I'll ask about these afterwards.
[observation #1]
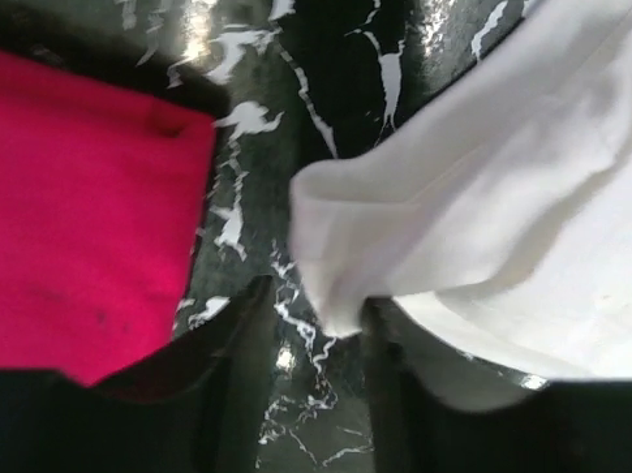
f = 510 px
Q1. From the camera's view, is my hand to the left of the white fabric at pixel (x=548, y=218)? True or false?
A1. True

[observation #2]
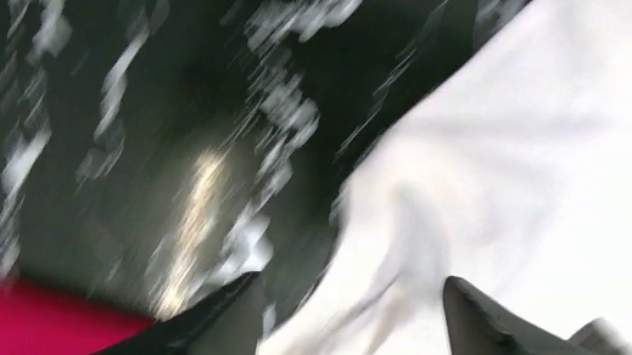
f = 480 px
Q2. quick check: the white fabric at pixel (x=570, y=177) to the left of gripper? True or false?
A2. False

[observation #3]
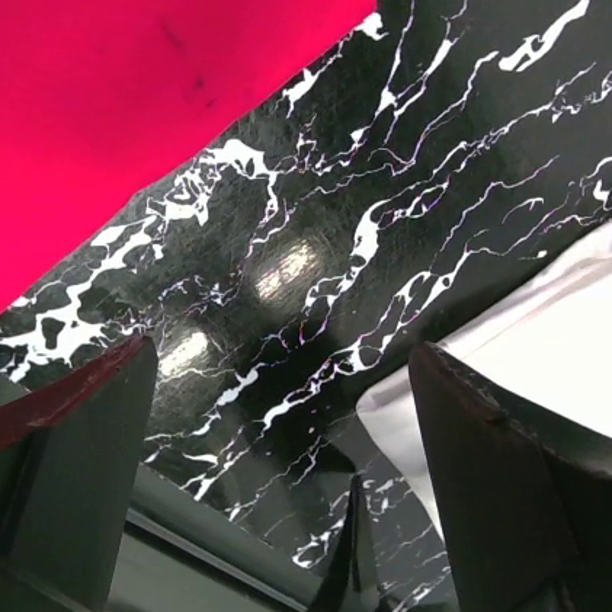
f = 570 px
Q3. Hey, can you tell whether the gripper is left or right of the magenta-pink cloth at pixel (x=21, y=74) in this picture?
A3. right

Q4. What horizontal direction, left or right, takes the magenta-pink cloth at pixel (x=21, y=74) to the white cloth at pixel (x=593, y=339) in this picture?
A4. right

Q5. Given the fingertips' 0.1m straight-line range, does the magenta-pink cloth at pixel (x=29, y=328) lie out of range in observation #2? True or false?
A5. True

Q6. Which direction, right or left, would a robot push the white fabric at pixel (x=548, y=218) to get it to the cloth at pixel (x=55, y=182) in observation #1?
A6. left

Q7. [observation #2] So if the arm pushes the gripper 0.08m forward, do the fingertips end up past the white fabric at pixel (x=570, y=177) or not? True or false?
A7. False

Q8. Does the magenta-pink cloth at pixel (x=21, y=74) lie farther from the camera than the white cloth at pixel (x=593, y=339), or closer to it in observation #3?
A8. closer

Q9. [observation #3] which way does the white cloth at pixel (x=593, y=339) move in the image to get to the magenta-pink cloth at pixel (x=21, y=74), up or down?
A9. up

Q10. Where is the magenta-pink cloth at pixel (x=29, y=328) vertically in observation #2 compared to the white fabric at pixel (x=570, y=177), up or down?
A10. down

